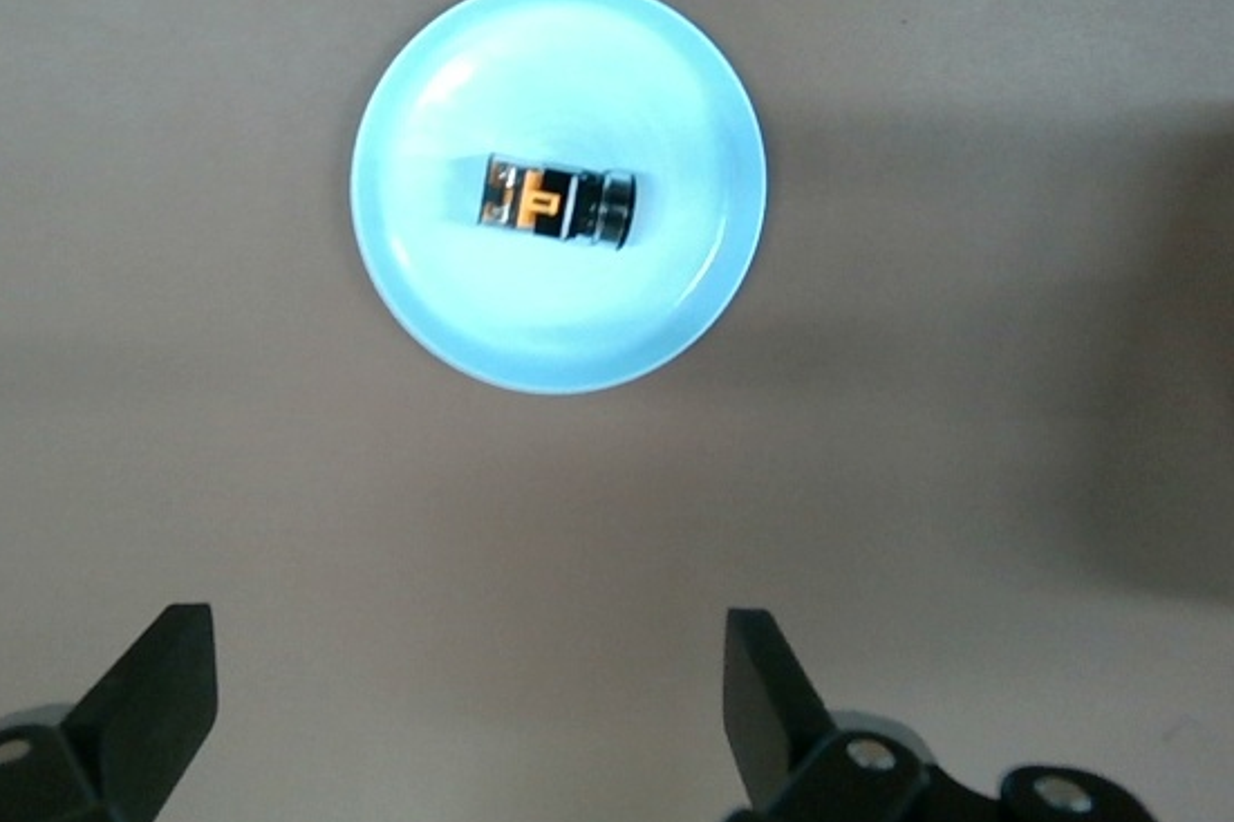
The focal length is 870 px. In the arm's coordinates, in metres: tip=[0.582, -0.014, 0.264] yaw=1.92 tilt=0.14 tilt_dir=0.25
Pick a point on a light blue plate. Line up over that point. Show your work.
Light blue plate: pixel (578, 72)
Spot straight below the gripper: (509, 332)
Error right in the picture ~ 0.034 m
Error up in the picture ~ 0.121 m
Picture right, in the arm's axes = (cos(yaw), sin(yaw)) = (cos(1.92), sin(1.92)) = (-0.342, 0.940)
Picture up, in the arm's axes = (-sin(yaw), cos(yaw)) = (-0.940, -0.342)
Move = error right * picture right + error up * picture up = 0.034 * (-0.342, 0.940) + 0.121 * (-0.940, -0.342) = (-0.125, -0.009) m
New position = tip + move = (0.582, -0.014) + (-0.125, -0.009) = (0.457, -0.023) m
Length of the move = sqrt((-0.125)**2 + (-0.009)**2) = 0.125 m
Lined up before moving (within 0.02 m)? 0.125 >= 0.02, so no
